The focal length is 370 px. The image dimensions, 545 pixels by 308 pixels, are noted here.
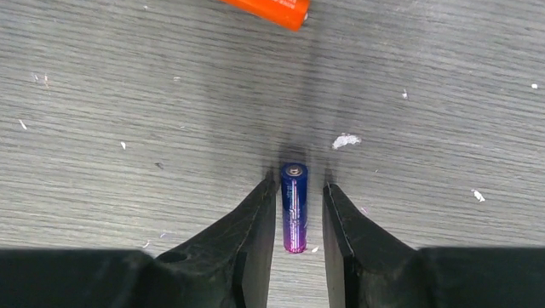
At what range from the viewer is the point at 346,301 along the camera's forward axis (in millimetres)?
71

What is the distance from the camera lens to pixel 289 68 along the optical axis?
12.0cm

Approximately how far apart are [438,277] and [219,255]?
0.051 metres

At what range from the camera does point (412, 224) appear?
0.160m

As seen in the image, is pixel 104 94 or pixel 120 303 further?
pixel 104 94

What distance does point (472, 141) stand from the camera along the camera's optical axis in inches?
5.24

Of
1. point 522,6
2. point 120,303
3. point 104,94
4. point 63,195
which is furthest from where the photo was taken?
point 63,195

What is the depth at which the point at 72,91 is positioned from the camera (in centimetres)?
13.0

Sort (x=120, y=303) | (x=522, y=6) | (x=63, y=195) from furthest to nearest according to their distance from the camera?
(x=63, y=195), (x=522, y=6), (x=120, y=303)

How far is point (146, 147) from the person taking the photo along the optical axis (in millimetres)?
143

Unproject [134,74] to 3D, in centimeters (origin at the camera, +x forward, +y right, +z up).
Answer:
(12.5, -4.5, 2.6)

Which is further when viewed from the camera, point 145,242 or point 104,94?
point 145,242

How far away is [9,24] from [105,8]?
0.030 metres

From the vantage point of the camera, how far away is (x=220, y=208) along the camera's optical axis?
159mm

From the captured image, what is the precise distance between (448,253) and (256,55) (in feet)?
0.318

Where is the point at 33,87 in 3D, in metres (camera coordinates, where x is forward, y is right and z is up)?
(0.130, -0.080, 0.023)

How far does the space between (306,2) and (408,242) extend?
11.9 cm

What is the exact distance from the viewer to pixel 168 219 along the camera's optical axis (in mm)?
165

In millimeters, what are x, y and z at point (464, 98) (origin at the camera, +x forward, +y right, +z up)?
(123, 67, 20)

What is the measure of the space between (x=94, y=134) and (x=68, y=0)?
0.156 feet

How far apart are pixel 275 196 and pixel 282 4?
7.6 cm

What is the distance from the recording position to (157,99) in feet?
0.427

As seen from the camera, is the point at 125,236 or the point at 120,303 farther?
the point at 125,236
